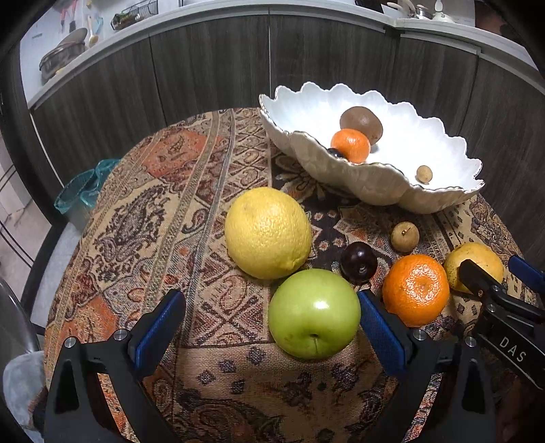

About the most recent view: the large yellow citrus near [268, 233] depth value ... 10.9 centimetres.
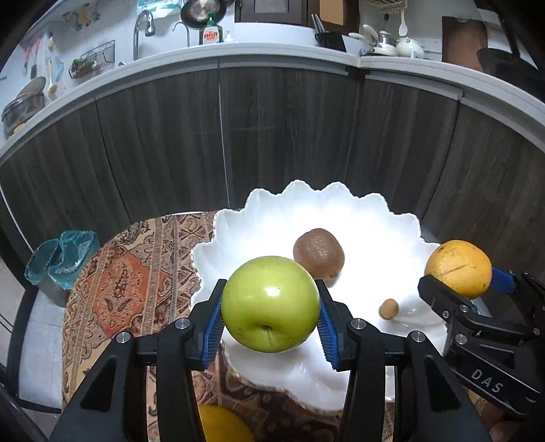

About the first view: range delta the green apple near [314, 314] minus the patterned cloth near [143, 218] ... -9.1 centimetres.
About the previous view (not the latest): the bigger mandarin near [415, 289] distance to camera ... 9.7 centimetres.
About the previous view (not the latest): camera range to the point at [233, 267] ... 14.7 centimetres.
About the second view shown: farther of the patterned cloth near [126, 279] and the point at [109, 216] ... The point at [109, 216].
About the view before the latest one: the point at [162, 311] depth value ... 8.3 centimetres.
